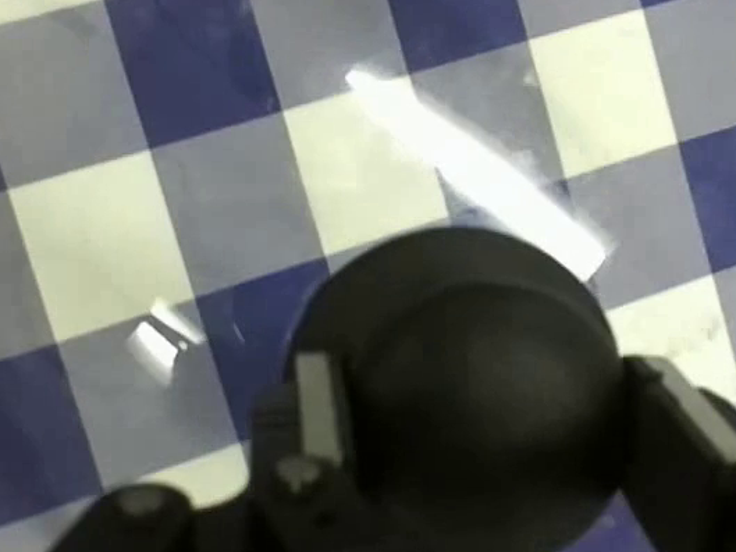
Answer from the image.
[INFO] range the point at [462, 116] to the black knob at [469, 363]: 16.8 cm
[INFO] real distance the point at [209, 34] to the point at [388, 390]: 16.5 cm
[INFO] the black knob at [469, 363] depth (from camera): 15.7 cm
